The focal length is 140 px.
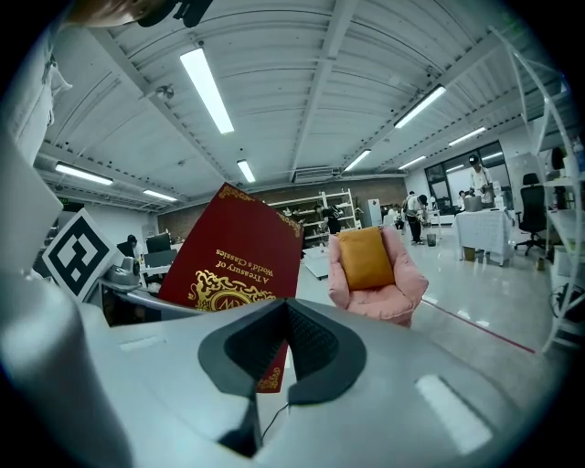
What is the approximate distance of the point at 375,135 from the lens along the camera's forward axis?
2674mm

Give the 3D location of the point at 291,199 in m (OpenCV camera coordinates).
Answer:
(0.031, -1.086, 4.719)

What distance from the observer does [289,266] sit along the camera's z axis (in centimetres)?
21.3

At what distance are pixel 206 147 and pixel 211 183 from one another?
6.201 feet

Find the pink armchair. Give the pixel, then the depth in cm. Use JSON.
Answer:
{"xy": [401, 291], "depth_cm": 71.9}

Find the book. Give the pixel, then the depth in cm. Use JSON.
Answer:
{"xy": [236, 262], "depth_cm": 17.1}

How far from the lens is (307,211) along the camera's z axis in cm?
440.4

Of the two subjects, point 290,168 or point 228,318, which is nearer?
point 228,318

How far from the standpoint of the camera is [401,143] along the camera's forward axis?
2977 millimetres

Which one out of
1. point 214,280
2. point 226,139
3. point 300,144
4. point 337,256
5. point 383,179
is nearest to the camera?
point 214,280

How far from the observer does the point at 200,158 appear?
2.333 meters

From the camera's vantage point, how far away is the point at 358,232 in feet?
3.706

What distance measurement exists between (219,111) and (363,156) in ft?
11.258

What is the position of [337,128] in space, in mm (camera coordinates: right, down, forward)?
(996, -2150, 2416)

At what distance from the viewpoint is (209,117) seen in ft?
5.136

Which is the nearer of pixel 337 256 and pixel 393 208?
pixel 337 256

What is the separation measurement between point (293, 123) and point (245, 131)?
0.896 metres

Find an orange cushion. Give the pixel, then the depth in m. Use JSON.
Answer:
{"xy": [367, 259], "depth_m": 0.979}

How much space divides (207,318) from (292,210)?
4.471 metres

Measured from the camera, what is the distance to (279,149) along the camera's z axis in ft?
9.774
